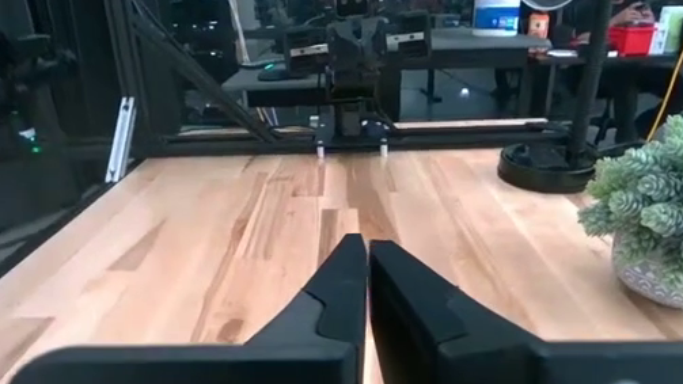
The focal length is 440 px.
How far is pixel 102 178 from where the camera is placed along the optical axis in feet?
2.216

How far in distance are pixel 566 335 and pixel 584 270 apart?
0.102 m

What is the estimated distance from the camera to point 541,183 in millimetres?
586

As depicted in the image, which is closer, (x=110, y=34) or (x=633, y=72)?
(x=110, y=34)

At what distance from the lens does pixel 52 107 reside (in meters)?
0.770

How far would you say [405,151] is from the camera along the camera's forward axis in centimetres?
76.1

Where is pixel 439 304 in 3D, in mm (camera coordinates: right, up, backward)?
(15, -18, -70)

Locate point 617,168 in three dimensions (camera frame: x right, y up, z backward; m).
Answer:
(0.219, 0.019, -0.355)

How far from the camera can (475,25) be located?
1142 millimetres

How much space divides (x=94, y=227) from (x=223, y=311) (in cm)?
25.2

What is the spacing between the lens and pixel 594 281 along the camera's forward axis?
0.404m

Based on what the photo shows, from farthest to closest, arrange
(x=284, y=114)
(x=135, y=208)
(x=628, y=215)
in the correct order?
(x=284, y=114) → (x=135, y=208) → (x=628, y=215)

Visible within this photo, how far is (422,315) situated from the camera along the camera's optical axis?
6.7cm

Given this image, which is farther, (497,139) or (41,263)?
(497,139)

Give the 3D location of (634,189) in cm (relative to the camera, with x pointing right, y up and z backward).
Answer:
(21.6, 0.2, -33.0)

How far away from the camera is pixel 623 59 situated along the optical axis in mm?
2344

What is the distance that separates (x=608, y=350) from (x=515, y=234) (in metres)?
0.483

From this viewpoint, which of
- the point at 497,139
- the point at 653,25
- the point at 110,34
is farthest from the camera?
the point at 653,25

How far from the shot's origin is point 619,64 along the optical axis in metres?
2.431

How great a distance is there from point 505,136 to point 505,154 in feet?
0.484

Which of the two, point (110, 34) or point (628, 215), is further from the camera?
point (110, 34)

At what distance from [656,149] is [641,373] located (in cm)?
37.2

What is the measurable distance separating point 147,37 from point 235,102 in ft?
0.558
